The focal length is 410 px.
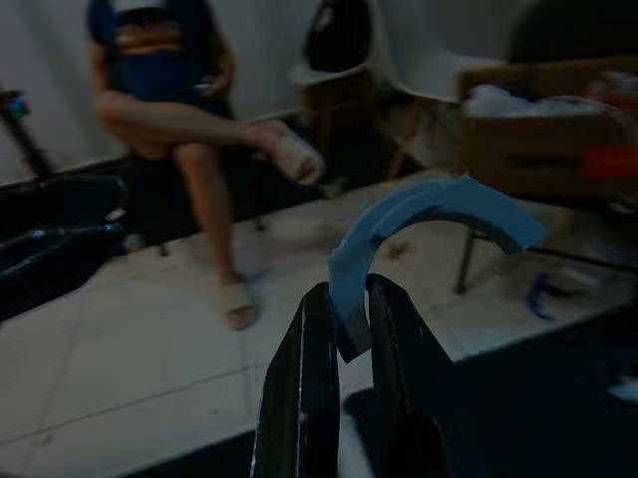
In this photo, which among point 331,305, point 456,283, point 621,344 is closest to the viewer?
point 331,305

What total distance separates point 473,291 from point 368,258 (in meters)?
1.10

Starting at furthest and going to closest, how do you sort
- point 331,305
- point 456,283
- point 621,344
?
point 456,283 → point 621,344 → point 331,305

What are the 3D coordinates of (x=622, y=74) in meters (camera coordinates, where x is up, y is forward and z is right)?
(0.321, 0.827, 0.615)

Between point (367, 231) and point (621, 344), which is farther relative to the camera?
point (621, 344)

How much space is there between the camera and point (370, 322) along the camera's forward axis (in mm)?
91

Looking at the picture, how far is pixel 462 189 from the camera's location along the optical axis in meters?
0.10

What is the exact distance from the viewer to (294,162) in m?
1.08

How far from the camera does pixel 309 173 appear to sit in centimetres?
109.5

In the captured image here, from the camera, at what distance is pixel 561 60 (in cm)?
95.4

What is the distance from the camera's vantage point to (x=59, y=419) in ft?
3.41

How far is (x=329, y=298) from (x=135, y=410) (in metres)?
1.12

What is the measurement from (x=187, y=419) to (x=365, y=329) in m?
1.02

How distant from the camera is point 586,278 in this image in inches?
41.97

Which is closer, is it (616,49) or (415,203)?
(415,203)

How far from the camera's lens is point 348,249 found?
3.63 inches

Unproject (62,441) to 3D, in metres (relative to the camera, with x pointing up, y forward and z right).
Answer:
(-0.516, 0.988, -0.634)

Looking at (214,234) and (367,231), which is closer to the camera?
(367,231)

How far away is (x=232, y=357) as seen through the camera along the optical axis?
1093 millimetres

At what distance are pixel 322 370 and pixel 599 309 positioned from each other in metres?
1.15

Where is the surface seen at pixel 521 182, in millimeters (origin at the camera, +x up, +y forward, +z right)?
(103, 848, 422)

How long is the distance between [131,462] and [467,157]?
3.286 ft

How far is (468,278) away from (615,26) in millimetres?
676
